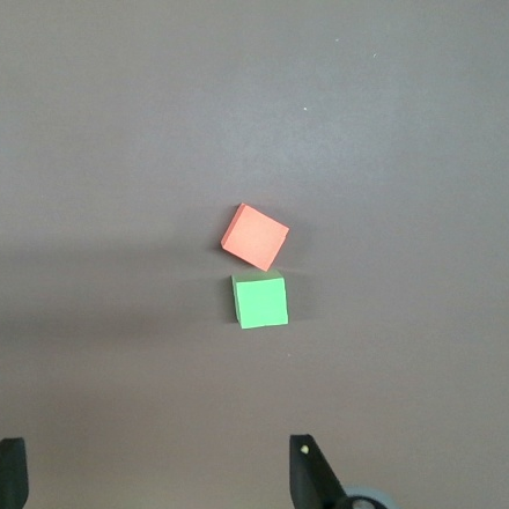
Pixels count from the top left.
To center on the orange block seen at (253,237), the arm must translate right.
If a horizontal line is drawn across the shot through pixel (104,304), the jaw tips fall below it.
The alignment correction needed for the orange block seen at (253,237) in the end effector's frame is 9 cm to the right and 7 cm up.
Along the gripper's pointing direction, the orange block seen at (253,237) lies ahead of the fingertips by 38 cm.
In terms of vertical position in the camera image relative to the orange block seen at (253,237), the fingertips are further down.
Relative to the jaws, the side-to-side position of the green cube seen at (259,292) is 10 cm to the right.
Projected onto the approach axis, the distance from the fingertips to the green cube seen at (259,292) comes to 38 cm.
